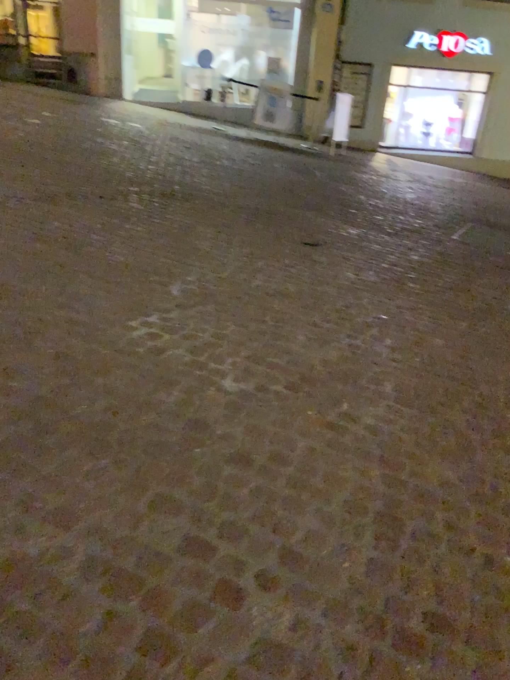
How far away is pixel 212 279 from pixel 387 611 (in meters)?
2.39

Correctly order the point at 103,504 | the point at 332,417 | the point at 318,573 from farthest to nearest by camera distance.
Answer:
1. the point at 332,417
2. the point at 103,504
3. the point at 318,573

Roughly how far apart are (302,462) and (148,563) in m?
0.70

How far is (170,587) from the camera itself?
1456 mm

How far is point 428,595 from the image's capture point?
61.8 inches

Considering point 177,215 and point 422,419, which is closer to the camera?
point 422,419

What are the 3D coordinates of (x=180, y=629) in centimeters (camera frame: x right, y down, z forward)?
(-18, 72, 136)

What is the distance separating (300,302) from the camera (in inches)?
135

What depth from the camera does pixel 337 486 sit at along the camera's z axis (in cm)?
193

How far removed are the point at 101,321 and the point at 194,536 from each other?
142 centimetres

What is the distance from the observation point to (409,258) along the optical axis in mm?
4883

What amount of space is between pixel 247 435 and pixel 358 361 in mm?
940

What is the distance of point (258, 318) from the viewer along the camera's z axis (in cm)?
310

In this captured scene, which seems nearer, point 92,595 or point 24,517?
point 92,595

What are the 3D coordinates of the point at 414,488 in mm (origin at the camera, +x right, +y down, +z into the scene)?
(566, 551, 1983)

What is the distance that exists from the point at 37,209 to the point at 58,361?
227cm

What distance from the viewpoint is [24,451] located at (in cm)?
183

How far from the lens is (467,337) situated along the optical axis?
339cm

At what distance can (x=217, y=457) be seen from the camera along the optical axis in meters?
1.97

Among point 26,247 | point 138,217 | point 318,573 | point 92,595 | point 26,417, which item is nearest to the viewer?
point 92,595

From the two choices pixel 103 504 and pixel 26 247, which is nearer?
pixel 103 504

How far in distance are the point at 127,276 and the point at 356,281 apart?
1.63 meters

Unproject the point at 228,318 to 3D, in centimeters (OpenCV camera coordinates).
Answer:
(-14, -7, 303)
